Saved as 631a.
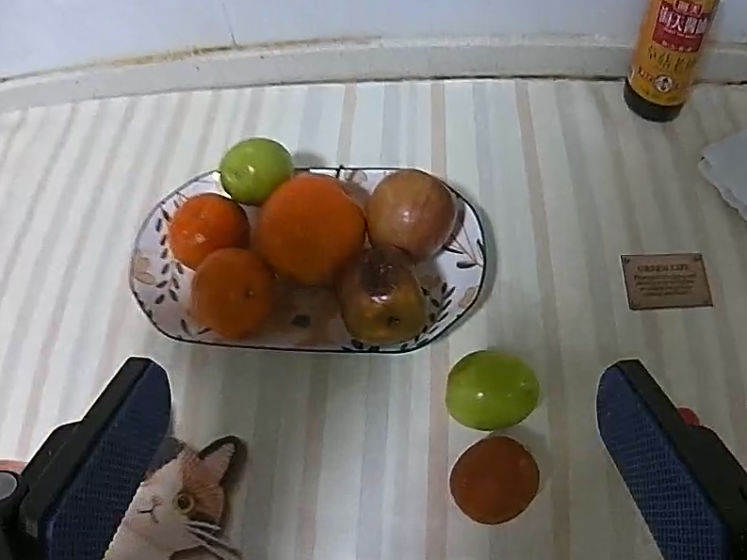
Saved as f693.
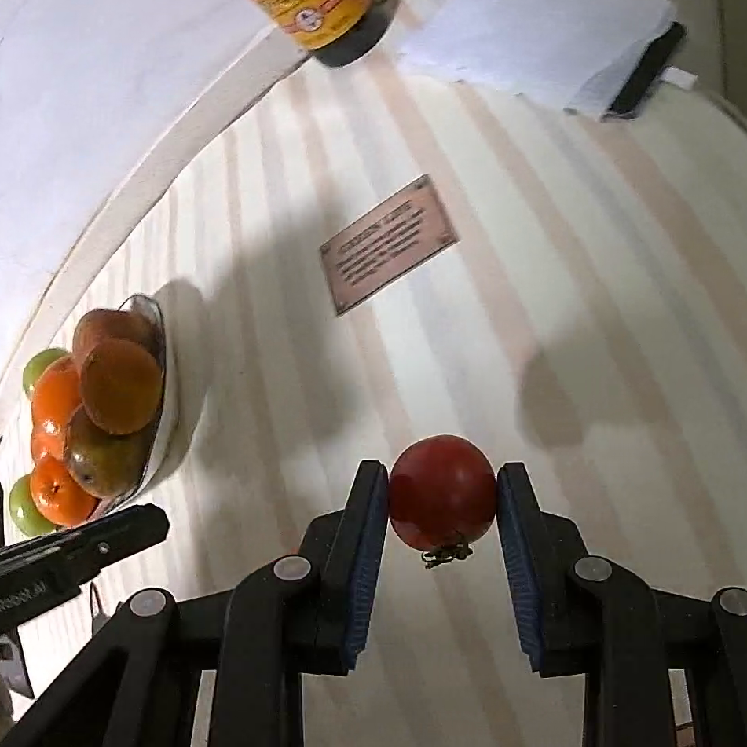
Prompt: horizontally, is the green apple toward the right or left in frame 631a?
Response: right

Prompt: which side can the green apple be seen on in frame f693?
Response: left

